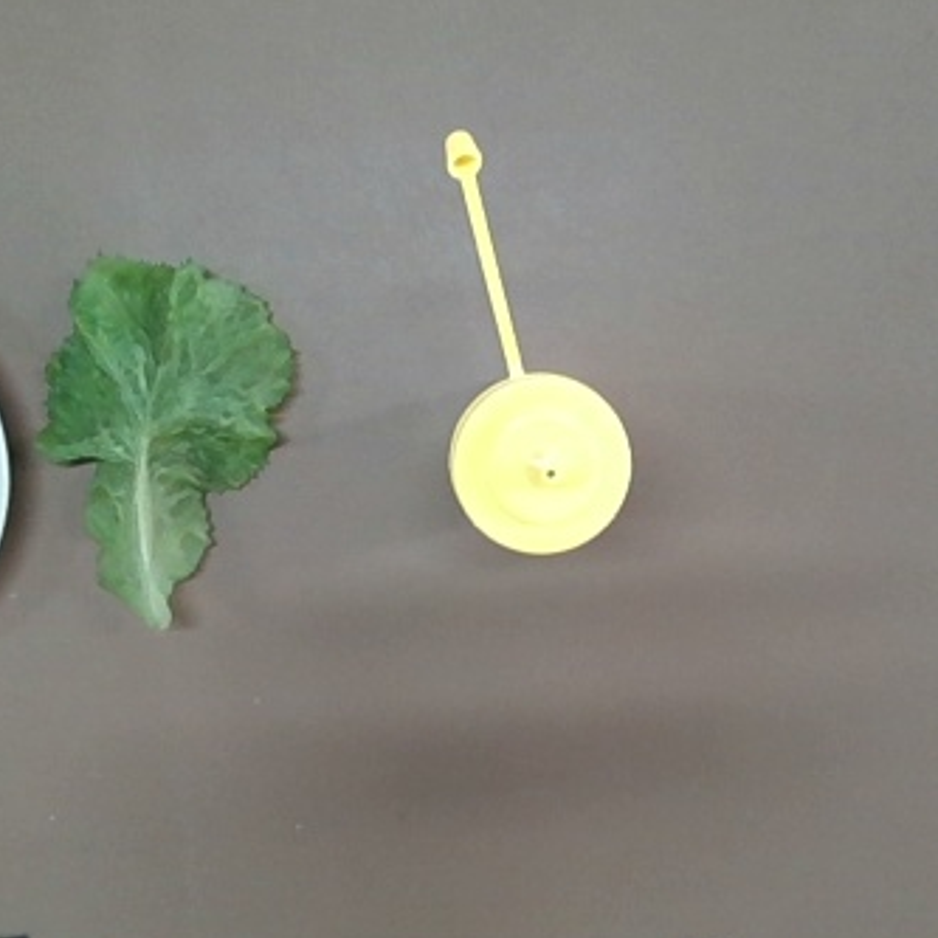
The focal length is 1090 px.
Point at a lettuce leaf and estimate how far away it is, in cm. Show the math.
Pixel: (170, 376)
Edges: (88, 513), (224, 282)
Apparent span = sqrt((224 - 88)^2 + (513 - 282)^2) = 268 px
True span ≈ 13.1 cm
Depth = focal length * true span / apparent span = 1090 * 13.1 / 268 = 53.3 cm
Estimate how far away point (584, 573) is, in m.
0.55
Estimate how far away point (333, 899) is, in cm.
57.8
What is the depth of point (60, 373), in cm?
53.4
